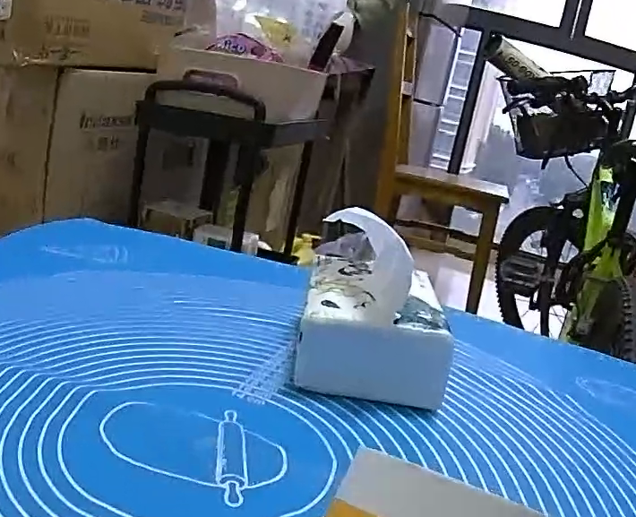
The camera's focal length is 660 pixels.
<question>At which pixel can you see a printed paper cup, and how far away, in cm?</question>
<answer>not in this picture</answer>
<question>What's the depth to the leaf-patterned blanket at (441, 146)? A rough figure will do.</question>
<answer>no leaf-patterned blanket in this image</answer>
